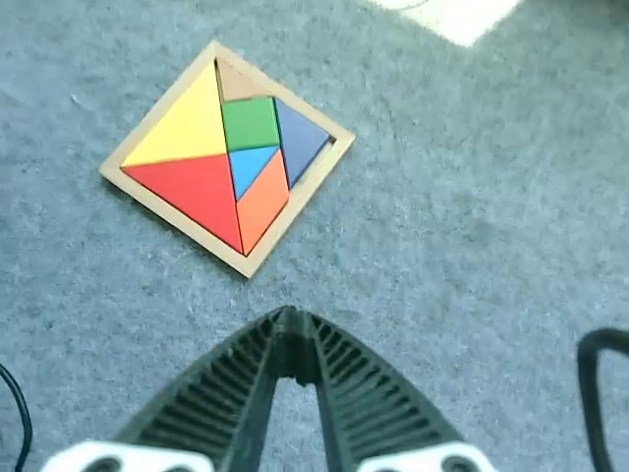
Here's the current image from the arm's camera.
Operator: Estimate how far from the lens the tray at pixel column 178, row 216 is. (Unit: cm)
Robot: About 28.6 cm.
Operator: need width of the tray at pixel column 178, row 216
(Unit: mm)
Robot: About 119 mm.
